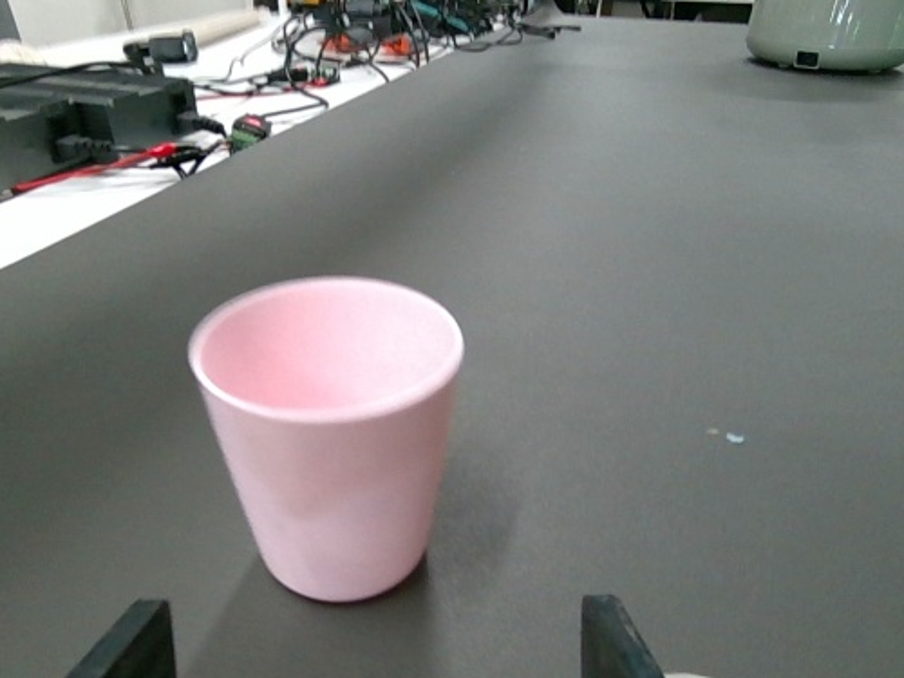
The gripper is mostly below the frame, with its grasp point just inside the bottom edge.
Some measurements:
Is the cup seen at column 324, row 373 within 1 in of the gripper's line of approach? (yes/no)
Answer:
no
